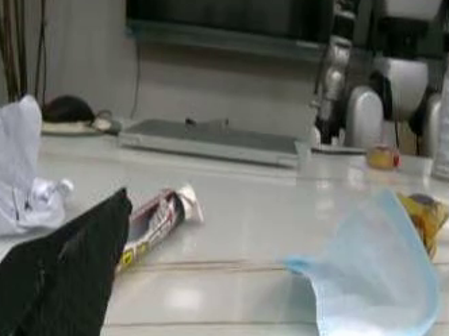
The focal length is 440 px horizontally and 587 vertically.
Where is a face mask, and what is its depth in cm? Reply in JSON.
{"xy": [375, 280], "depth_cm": 34.4}
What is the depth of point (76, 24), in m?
2.526
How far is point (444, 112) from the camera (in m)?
0.804
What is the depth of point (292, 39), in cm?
241.8
